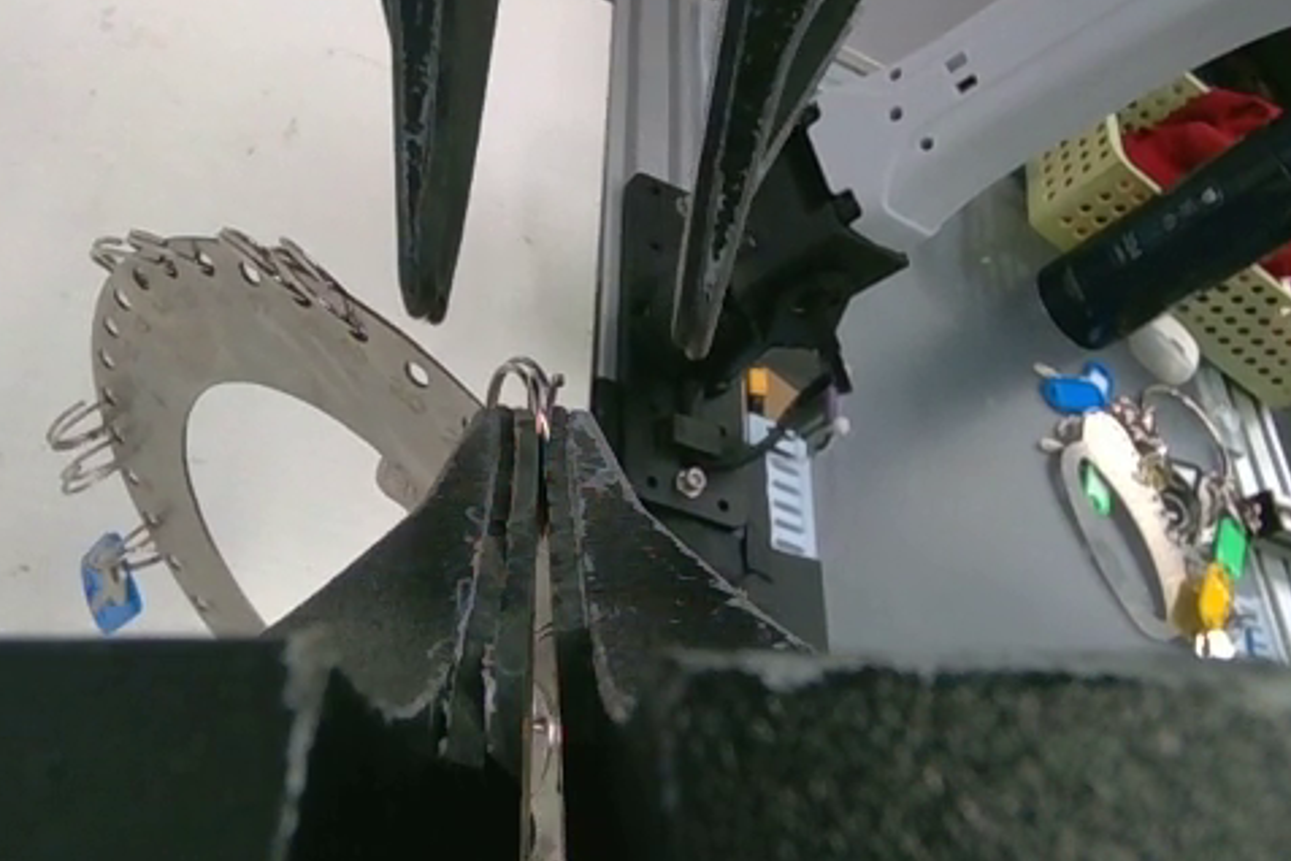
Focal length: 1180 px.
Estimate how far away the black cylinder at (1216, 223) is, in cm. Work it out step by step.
True span ≈ 6.6 cm
Opposite edges: (1189, 174), (1242, 269)
Apparent span = √((1242 - 1189)² + (269 - 174)²) = 109 px
Depth = focal length · true span / apparent span = 1180 · 6.6 / 109 = 71.4 cm
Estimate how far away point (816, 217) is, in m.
0.496
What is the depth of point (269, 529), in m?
0.443
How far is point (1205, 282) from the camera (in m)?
0.741
